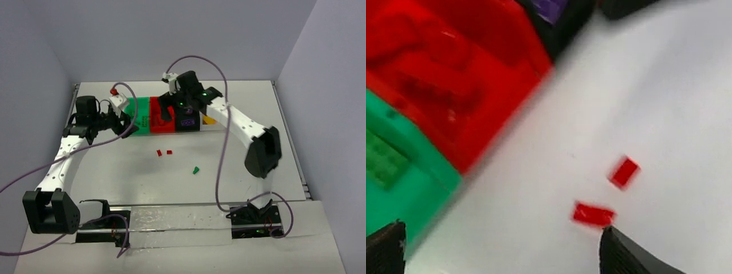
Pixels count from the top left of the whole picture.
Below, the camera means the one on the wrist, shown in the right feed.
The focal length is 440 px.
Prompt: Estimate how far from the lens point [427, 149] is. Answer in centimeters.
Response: The depth is 30.5 cm.

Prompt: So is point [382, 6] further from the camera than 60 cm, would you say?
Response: No.

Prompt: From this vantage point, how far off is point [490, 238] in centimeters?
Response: About 35.0 cm from the camera.

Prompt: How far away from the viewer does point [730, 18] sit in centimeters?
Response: 45.5 cm.

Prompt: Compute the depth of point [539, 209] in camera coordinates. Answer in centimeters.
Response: It's about 36.3 cm away.

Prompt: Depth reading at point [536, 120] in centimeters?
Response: I'd say 39.1 cm.

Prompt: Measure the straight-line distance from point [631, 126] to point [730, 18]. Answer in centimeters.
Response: I'd say 15.8 cm.

